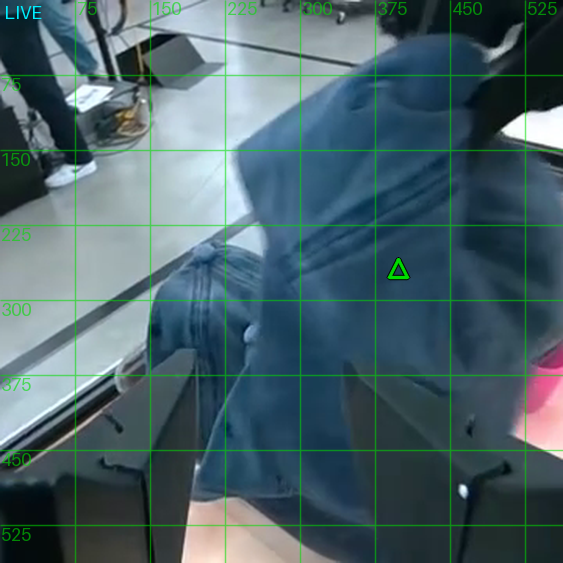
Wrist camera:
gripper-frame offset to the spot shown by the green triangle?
4.5 centimetres to the right, 0.5 centimetres up, 6.1 centimetres forward
